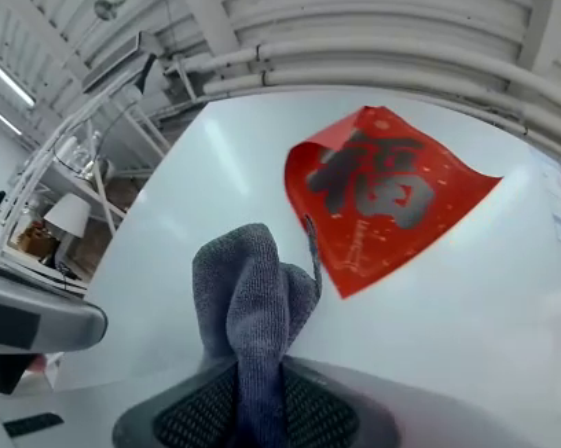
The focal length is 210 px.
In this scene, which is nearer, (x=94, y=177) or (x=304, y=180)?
(x=304, y=180)

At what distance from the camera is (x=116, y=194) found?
4.717 feet

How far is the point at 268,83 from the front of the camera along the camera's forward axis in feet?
3.876

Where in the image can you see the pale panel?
(484, 314)

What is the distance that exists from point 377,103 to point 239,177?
0.577 feet

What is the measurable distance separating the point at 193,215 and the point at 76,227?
98.9 cm

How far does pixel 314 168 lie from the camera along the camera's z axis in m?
0.165

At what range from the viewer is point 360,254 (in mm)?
132

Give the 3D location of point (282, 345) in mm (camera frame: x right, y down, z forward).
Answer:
(2, 58, 90)

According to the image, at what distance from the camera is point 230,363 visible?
8.4 centimetres

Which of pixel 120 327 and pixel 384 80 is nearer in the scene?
pixel 120 327

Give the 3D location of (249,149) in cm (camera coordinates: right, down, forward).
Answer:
(-3.2, -8.1, 21.9)

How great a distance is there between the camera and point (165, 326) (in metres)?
0.138

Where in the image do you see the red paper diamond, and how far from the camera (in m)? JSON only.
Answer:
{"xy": [388, 195], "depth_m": 0.146}

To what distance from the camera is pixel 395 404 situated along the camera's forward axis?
9.2cm

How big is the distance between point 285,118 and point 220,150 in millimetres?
82

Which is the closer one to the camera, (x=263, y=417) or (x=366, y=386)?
(x=263, y=417)

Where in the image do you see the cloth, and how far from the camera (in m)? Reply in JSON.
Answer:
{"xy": [257, 297], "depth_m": 0.096}

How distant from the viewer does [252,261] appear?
10.2 centimetres

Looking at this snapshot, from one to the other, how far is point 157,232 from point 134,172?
158.7 centimetres
